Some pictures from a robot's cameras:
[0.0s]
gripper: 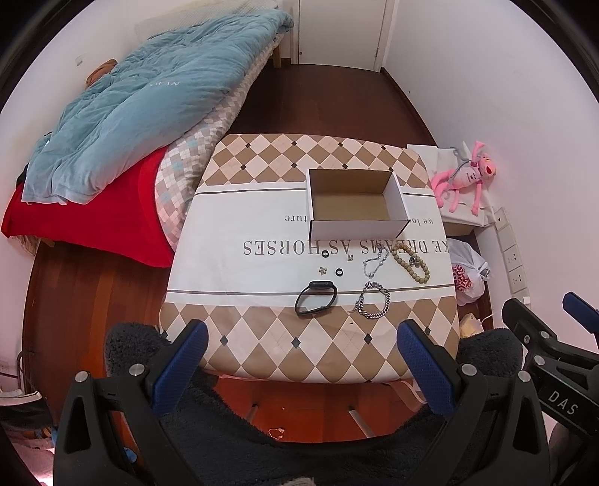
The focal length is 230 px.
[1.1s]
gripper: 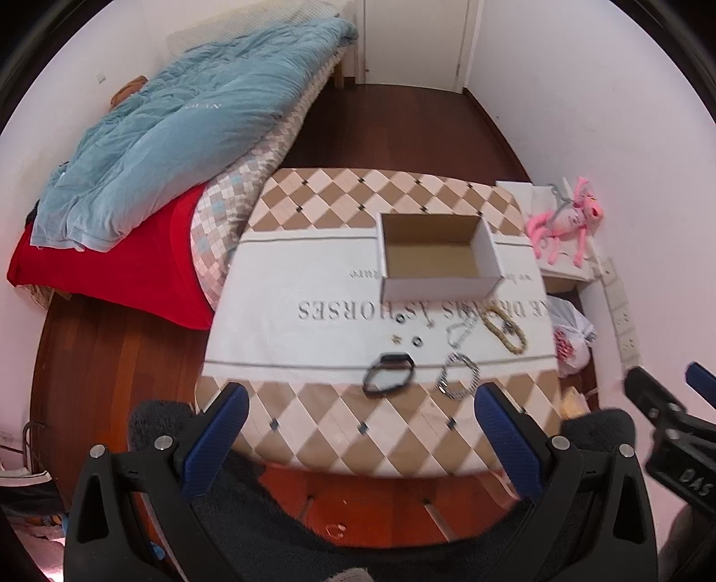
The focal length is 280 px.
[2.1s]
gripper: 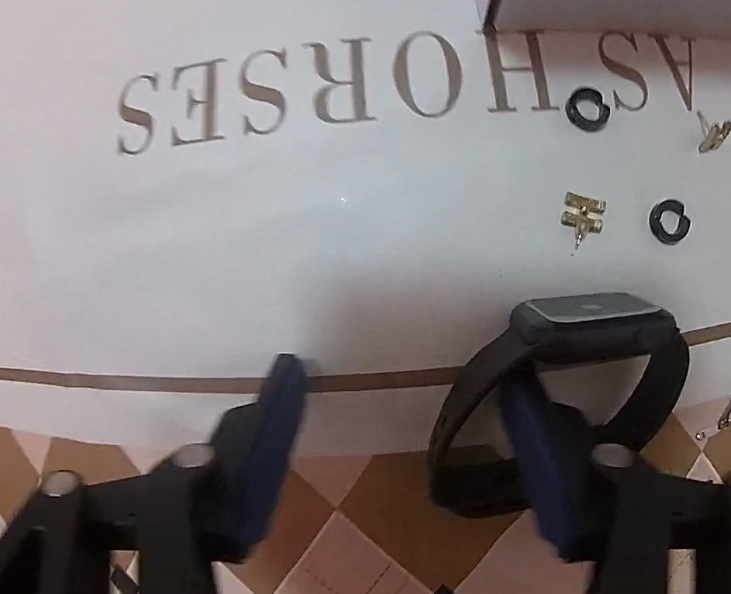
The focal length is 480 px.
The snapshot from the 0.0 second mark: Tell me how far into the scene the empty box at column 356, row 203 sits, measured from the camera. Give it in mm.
470

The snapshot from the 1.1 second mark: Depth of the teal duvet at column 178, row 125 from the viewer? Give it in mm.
405

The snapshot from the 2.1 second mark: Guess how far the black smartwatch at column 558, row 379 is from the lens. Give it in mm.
127

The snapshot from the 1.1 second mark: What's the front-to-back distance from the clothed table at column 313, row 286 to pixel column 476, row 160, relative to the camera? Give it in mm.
877

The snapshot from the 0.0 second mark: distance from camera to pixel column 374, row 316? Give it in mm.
375

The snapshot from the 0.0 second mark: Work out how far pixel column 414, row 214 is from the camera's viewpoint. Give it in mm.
468

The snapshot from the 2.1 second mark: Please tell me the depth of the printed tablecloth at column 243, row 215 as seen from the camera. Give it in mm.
135

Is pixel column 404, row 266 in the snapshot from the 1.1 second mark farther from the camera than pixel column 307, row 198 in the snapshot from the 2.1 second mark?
Yes.

